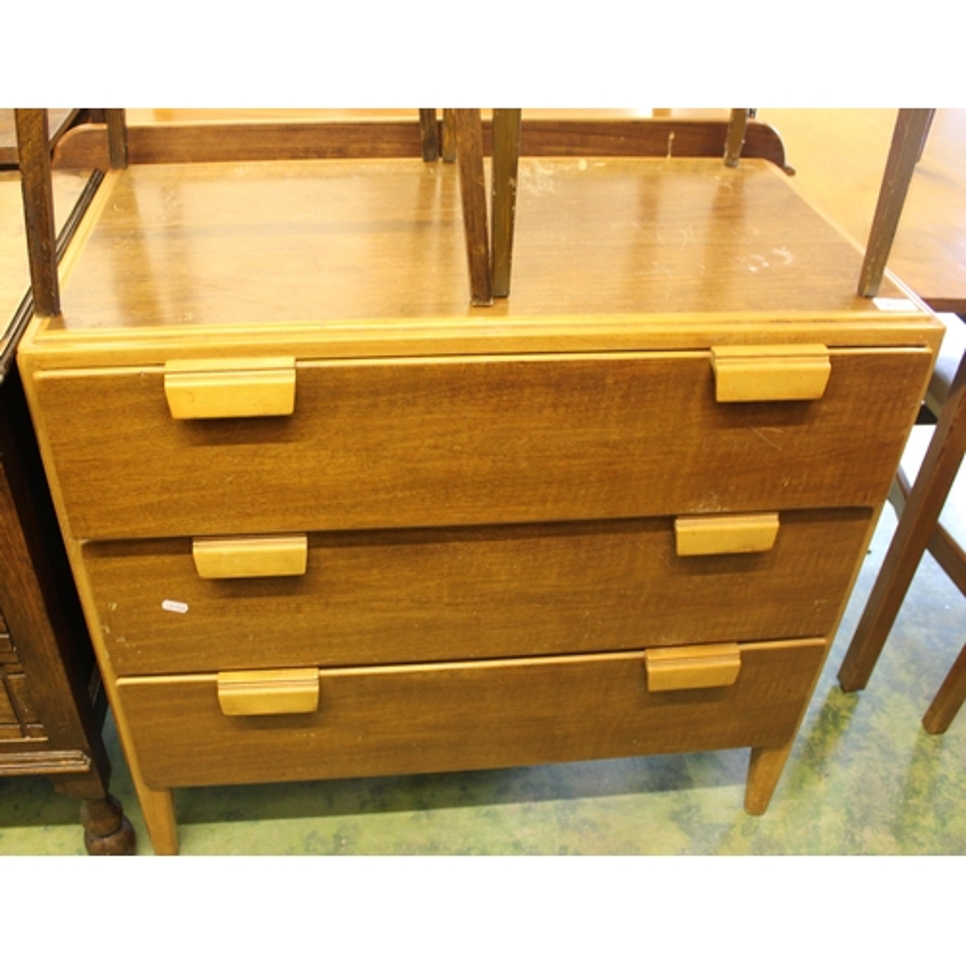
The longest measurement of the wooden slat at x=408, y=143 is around 0.81 m.
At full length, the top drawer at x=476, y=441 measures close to 0.80 m.
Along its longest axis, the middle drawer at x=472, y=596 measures 0.77 m.
